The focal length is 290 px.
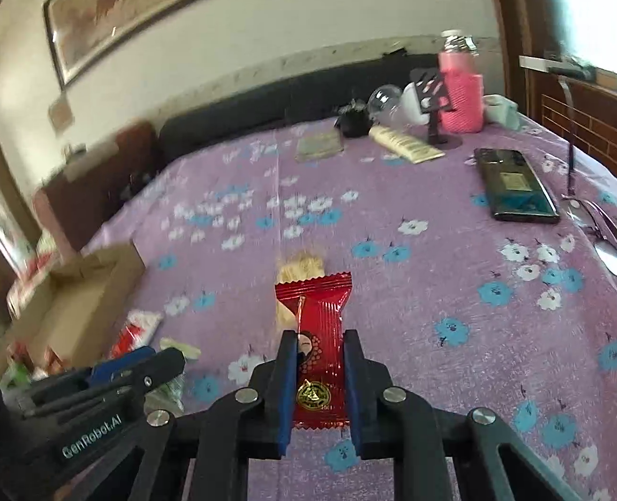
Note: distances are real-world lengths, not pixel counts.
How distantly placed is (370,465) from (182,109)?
2.025 m

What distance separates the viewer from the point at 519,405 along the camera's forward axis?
0.109m

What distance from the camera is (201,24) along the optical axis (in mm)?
1296

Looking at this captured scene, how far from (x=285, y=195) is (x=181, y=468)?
1.119 ft

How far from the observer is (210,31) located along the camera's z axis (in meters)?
1.328

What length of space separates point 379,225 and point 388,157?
6.86 inches

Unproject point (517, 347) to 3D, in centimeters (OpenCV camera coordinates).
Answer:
(12.7, 5.8, 13.7)

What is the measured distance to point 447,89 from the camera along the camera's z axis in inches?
14.69

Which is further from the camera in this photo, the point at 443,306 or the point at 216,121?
the point at 216,121

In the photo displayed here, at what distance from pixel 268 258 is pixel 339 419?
195 mm

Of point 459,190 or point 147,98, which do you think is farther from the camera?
point 147,98

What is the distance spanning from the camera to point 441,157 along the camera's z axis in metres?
0.361

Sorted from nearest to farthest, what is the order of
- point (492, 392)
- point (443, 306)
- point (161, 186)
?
point (492, 392) < point (443, 306) < point (161, 186)

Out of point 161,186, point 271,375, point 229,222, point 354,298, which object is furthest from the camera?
point 161,186

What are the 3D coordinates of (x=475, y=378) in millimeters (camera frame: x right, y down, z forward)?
(94, 72, 134)

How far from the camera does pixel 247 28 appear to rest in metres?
1.323

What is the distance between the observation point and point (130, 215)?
49.5 cm

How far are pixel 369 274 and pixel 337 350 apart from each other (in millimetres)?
125

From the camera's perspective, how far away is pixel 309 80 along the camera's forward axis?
1.360m

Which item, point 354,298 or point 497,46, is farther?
point 497,46

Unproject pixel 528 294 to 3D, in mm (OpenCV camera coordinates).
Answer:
(157, 30, 163)

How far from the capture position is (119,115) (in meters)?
1.650

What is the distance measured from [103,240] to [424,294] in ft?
1.709
